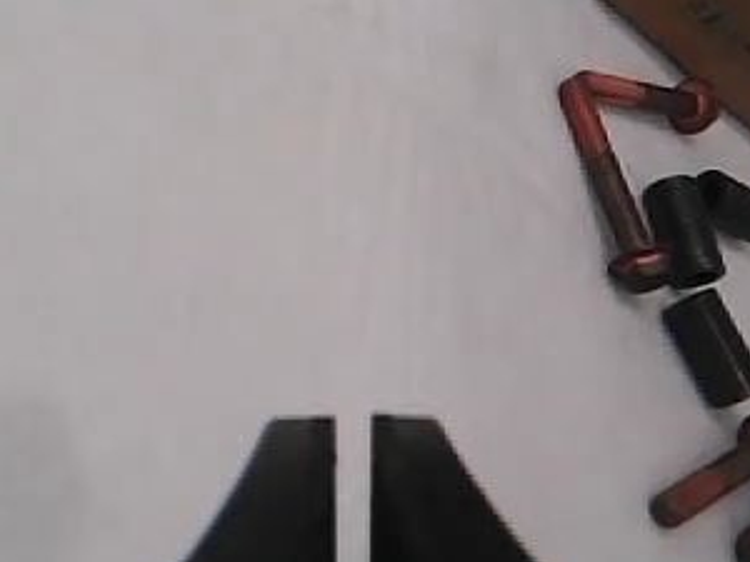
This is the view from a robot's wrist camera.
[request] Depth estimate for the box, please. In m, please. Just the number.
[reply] 0.461
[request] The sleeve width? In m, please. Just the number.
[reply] 0.019
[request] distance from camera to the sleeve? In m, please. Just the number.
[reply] 0.383
